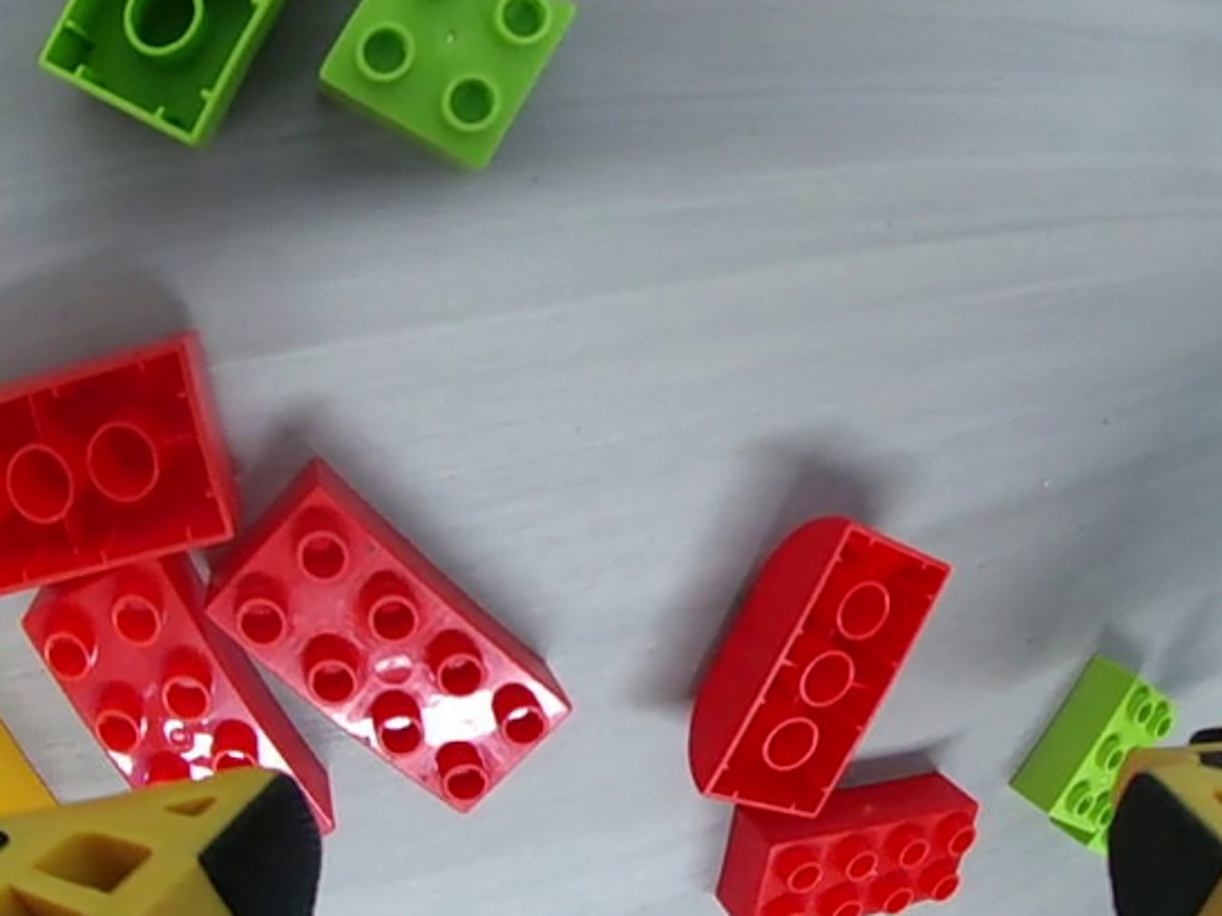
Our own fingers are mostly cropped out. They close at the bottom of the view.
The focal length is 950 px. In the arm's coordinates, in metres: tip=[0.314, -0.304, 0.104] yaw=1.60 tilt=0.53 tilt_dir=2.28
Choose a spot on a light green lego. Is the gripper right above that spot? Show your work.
Light green lego: pixel (1111, 718)
Where the gripper would land: (486, 585)
Error right in the picture ≈ 0.167 m
Error up in the picture ≈ -0.064 m
Picture right, in the arm's axes = (cos(yaw), sin(yaw)) = (cos(1.60), sin(1.60)) = (-0.029, 1.000)
Picture up, in the arm's axes = (-sin(yaw), cos(yaw)) = (-1.000, -0.029)
Move = error right · picture right + error up · picture up = 0.167 · (-0.029, 1.000) + (-0.064) · (-1.000, -0.029) = (0.059, 0.169) m
Goal = tip + move = (0.314, -0.304) + (0.059, 0.169) = (0.373, -0.135) m
Distance to move = √(0.059² + 0.169²) = 0.179 m
Lined up (within 0.02 m)? 0.179 ≥ 0.02, so no
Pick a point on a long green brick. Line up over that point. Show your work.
Long green brick: pixel (166, 18)
Where the gripper would land: (486, 585)
Error right in the picture ≈ -0.056 m
Error up in the picture ≈ 0.102 m
Picture right, in the arm's axes = (cos(yaw), sin(yaw)) = (cos(1.60), sin(1.60)) = (-0.029, 1.000)
Picture up, in the arm's axes = (-sin(yaw), cos(yaw)) = (-1.000, -0.029)
Move = error right · picture right + error up · picture up = -0.056 · (-0.029, 1.000) + 0.102 · (-1.000, -0.029) = (-0.100, -0.059) m
Goal = tip + move = (0.314, -0.304) + (-0.100, -0.059) = (0.214, -0.363) m
Distance to move = √((-0.100)² + (-0.059)²) = 0.116 m
Lined up before moving (within 0.02 m)? 0.116 ≥ 0.02, so no
